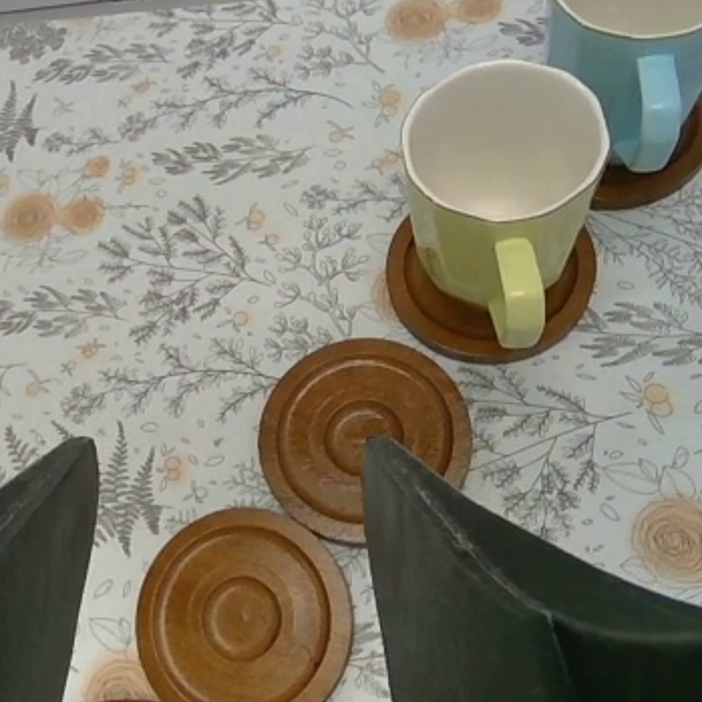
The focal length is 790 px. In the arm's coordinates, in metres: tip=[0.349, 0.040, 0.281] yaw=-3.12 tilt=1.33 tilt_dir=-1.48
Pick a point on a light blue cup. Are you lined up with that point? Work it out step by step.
Light blue cup: pixel (646, 3)
Going straight down, the gripper lands at: (375, 621)
Error right in the picture ≈ 0.155 m
Error up in the picture ≈ 0.257 m
Picture right, in the arm's axes = (cos(yaw), sin(yaw)) = (cos(-3.12), sin(-3.12)) = (-1.000, -0.022)
Picture up, in the arm's axes = (-sin(yaw), cos(yaw)) = (0.022, -1.000)
Move = error right × picture right + error up × picture up = 0.155 × (-1.000, -0.022) + 0.257 × (0.022, -1.000) = (-0.149, -0.260) m
Target = tip + move = (0.349, 0.040) + (-0.149, -0.260) = (0.200, -0.220) m
Length of the move = √((-0.149)² + (-0.260)²) = 0.300 m
Lined up (within 0.02 m)? 0.300 ≥ 0.02, so no
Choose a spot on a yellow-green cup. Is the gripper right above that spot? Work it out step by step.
Yellow-green cup: pixel (503, 186)
Going straight down, the gripper lands at: (375, 621)
Error right in the picture ≈ 0.081 m
Error up in the picture ≈ 0.180 m
Picture right, in the arm's axes = (cos(yaw), sin(yaw)) = (cos(-3.12), sin(-3.12)) = (-1.000, -0.022)
Picture up, in the arm's axes = (-sin(yaw), cos(yaw)) = (0.022, -1.000)
Move = error right × picture right + error up × picture up = 0.081 × (-1.000, -0.022) + 0.180 × (0.022, -1.000) = (-0.077, -0.182) m
Target = tip + move = (0.349, 0.040) + (-0.077, -0.182) = (0.272, -0.142) m
Length of the move = √((-0.077)² + (-0.182)²) = 0.198 m
Lined up (within 0.02 m)? 0.198 ≥ 0.02, so no
